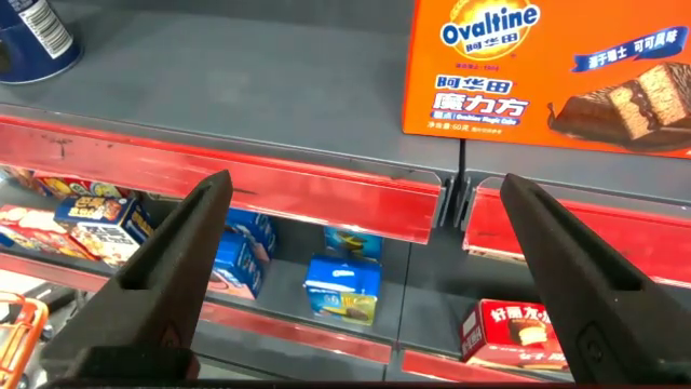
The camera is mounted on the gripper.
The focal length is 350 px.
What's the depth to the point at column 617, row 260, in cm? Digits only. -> 8.3
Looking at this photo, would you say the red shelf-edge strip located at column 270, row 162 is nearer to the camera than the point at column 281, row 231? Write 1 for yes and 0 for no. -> 1
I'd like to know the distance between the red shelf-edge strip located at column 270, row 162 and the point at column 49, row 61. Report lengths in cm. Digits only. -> 20.4
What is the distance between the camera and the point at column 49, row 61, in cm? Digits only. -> 27.2
